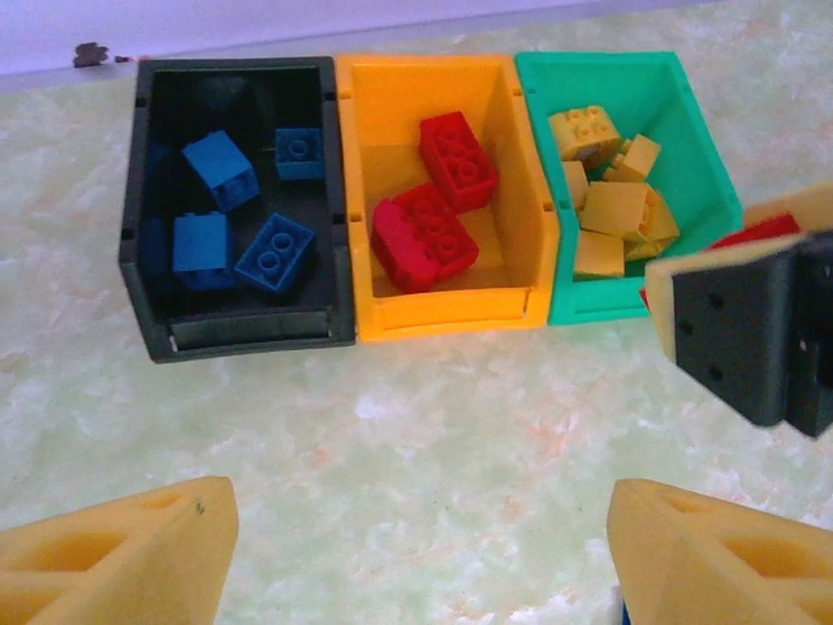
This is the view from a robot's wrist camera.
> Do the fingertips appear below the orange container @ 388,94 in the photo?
yes
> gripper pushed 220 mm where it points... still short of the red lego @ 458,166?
yes
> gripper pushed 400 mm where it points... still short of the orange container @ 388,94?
no
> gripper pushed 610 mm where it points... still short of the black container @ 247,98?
no
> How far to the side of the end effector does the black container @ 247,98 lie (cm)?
left by 11.9 cm
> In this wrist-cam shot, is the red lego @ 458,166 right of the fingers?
yes
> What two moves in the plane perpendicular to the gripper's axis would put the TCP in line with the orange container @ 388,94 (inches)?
left by 1.0 in / up by 1.3 in
